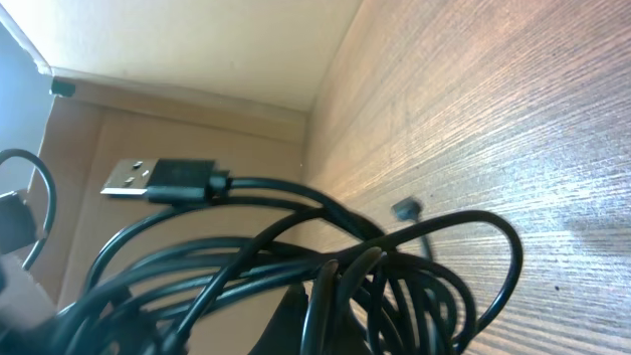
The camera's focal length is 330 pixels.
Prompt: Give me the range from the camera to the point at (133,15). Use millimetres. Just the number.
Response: 706

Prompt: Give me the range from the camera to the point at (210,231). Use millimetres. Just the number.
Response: 875

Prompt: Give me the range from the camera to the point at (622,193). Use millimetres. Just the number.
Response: 149

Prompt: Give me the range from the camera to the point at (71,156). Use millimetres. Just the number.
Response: 910

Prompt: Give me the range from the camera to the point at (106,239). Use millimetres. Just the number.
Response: 881

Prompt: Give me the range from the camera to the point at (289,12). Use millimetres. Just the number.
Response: 664

